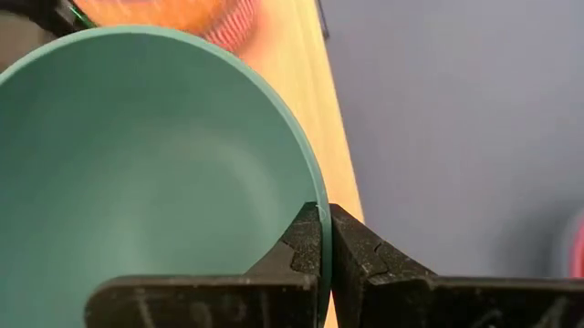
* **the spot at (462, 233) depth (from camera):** 30.0 centimeters.
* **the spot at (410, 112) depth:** 34.9 centimeters.
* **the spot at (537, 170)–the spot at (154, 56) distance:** 35.8 centimeters.
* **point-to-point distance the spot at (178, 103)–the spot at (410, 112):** 29.7 centimeters.
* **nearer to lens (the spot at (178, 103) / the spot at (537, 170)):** The spot at (178, 103).
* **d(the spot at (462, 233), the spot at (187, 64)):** 30.8 centimeters.
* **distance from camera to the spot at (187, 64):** 10.6 centimeters.
